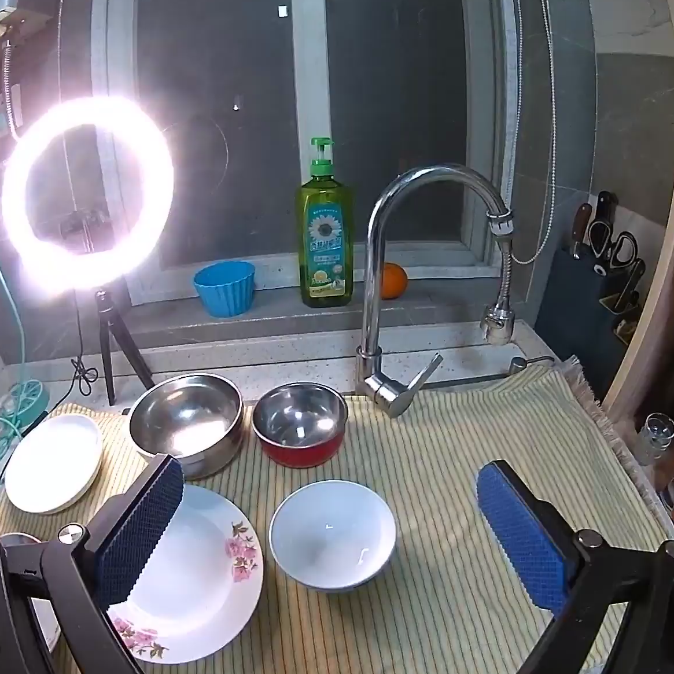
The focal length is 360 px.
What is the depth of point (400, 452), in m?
0.416
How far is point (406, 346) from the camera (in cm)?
62.9
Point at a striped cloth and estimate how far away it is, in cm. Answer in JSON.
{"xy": [407, 656], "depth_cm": 22.6}
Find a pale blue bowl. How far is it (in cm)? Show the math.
Pixel: (224, 288)
Edges: (195, 289), (254, 289)
Span in the image = 254 - 195 = 59 px
Real span: about 9.9 cm
Distance from the camera = focal length * real span / span in the image = 360 * 9.9 / 59 = 60.4 cm
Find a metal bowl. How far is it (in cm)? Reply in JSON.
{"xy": [298, 422], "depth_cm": 43.6}
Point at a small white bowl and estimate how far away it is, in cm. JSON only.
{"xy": [333, 531], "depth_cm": 31.9}
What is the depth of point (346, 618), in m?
0.261
